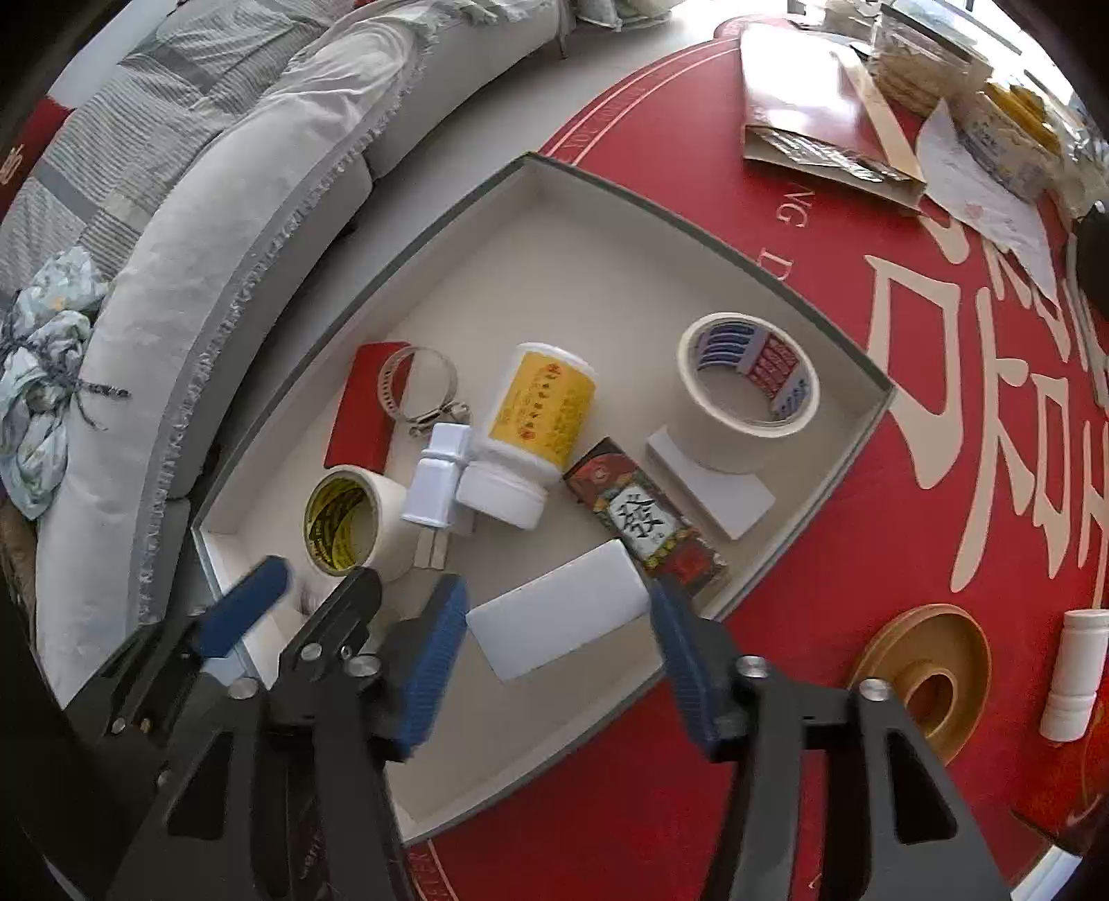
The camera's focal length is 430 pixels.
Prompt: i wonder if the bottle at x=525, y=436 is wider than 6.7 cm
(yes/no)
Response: no

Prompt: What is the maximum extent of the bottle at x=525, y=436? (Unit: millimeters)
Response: 63 mm

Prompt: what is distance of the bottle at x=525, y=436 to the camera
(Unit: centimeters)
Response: 14.2 cm

